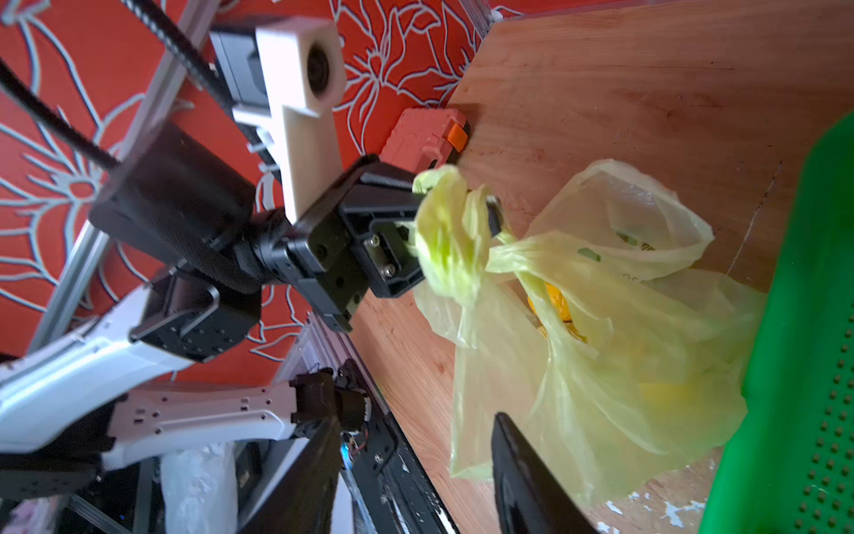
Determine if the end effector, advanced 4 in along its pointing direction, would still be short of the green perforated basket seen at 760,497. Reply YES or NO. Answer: NO
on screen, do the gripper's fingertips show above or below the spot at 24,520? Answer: Above
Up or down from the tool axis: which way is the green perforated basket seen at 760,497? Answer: Down
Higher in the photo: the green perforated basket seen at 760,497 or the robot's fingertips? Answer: The robot's fingertips
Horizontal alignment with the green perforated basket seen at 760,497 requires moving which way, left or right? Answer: Right
